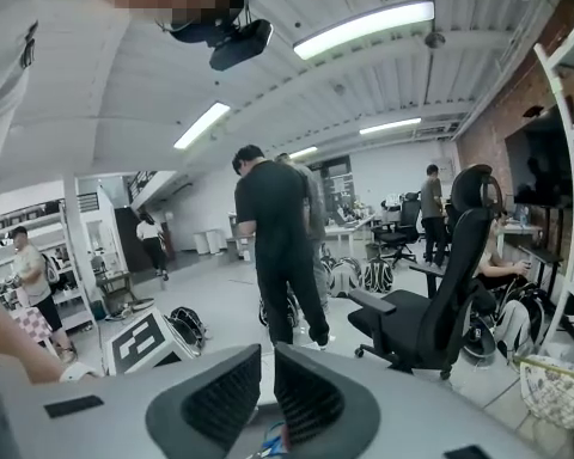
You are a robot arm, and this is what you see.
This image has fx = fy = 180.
Which object, pixel (199,166) or pixel (286,323), has more distance to the camera?
Answer: Pixel (199,166)
Depth estimate for pixel (324,155), please.
Answer: 15.4 ft
Estimate depth: pixel (251,120).
Answer: 8.5 ft
Which object lies further away from the lens, pixel (409,236) or pixel (398,212)?
Answer: Pixel (398,212)
What distance separates pixel (324,155) from pixel (286,323)?
Answer: 14.7 ft
Range to pixel (111,215)?
Answer: 11.7 ft
Length of the straight line joining pixel (398,212) and pixel (251,120)?
Answer: 10.1 ft
